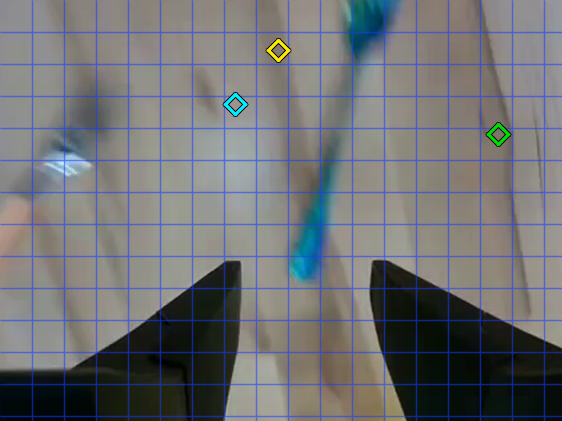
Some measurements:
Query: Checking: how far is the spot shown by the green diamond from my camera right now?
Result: Seen from the camera, the spot shown by the green diamond lies at a depth of 219 millimetres.
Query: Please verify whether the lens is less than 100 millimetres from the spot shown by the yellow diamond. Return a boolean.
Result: false
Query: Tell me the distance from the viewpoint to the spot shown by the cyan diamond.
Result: Along the camera's viewing axis, the spot shown by the cyan diamond is 235 millimetres out.
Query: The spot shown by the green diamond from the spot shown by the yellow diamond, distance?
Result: Measured point to point, the spot shown by the green diamond and the spot shown by the yellow diamond are 123 millimetres apart.
